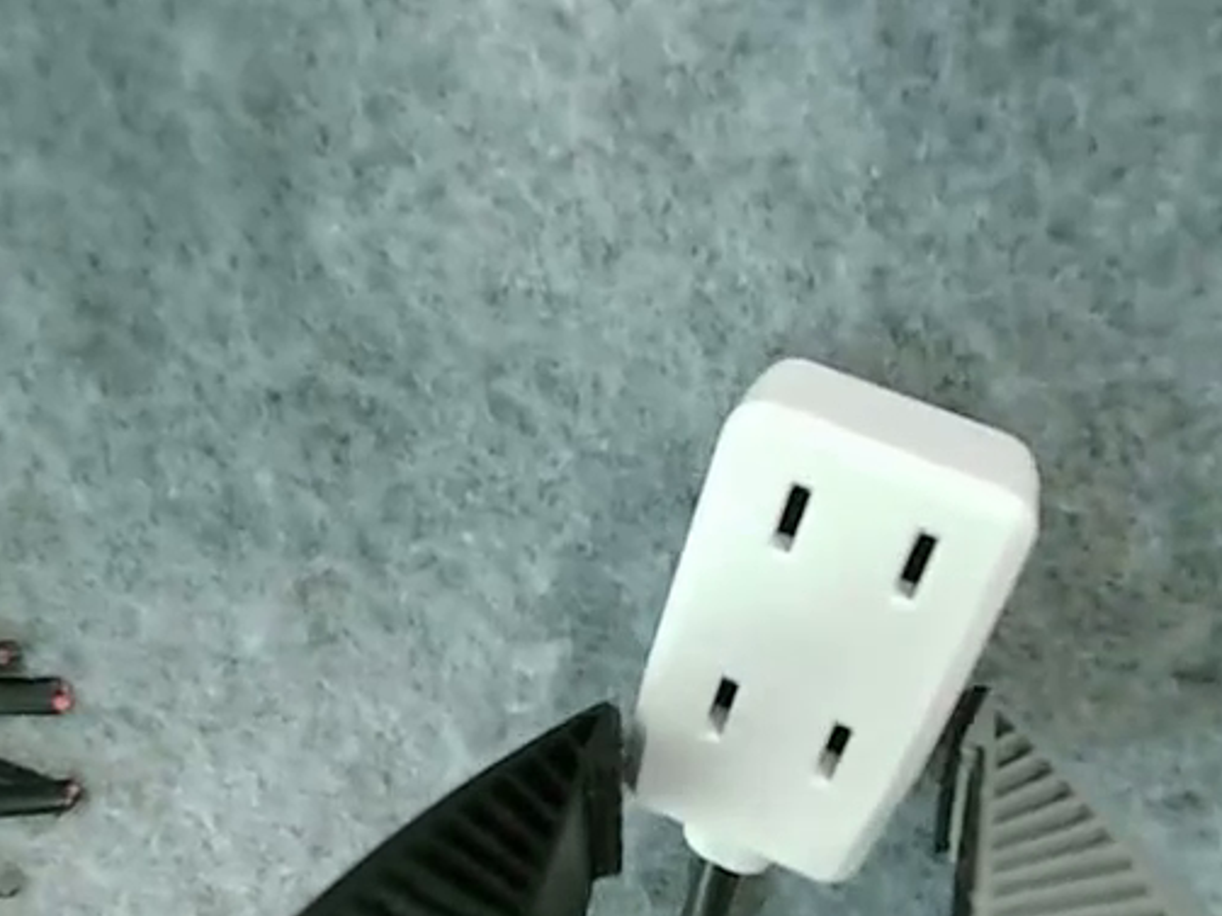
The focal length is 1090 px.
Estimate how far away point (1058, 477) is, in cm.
11.3
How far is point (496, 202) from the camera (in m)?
0.117
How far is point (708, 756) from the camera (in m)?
0.119
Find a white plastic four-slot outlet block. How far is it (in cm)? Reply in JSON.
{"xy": [834, 630], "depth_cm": 10.7}
